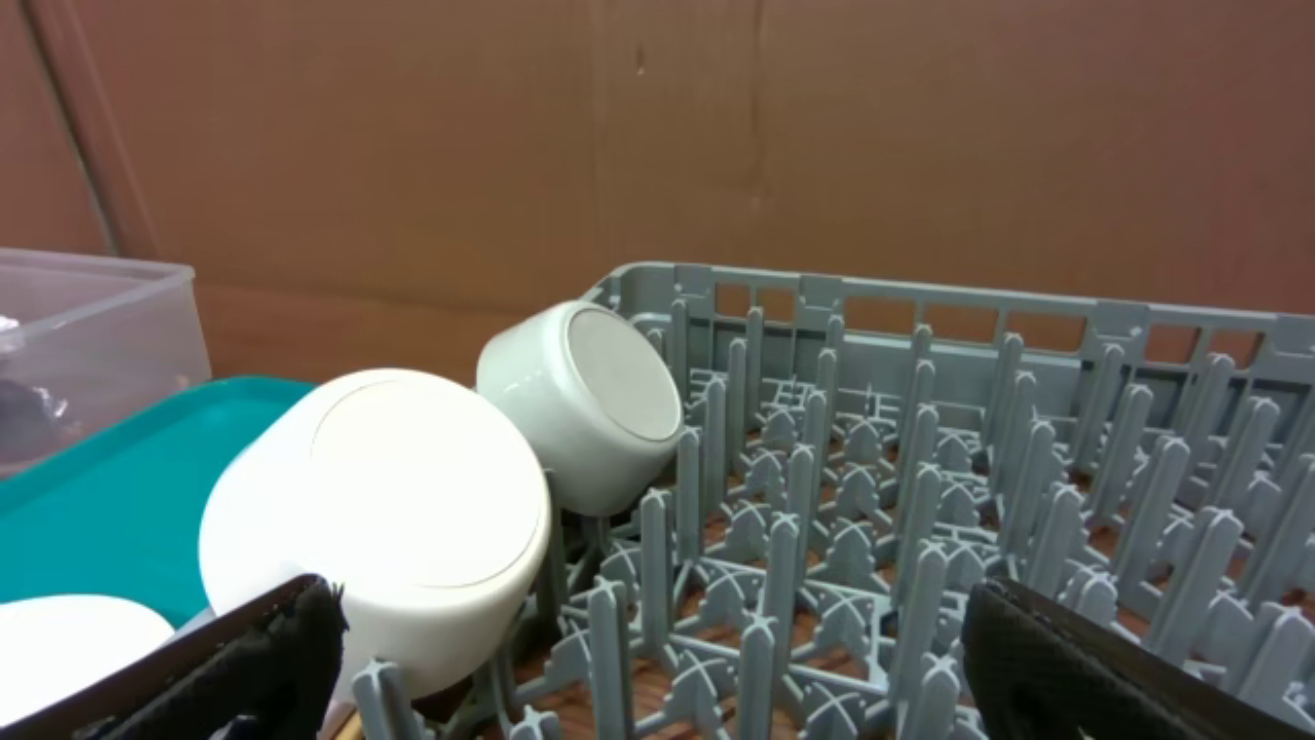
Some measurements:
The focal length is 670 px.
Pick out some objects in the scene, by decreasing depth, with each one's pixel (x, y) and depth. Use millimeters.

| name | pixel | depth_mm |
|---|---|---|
| clear plastic container | [87, 344] | 465 |
| gray dish rack | [855, 457] | 426 |
| teal tray | [118, 512] | 410 |
| white bowl | [598, 408] | 311 |
| white bowl | [52, 648] | 300 |
| white bowl | [409, 492] | 221 |

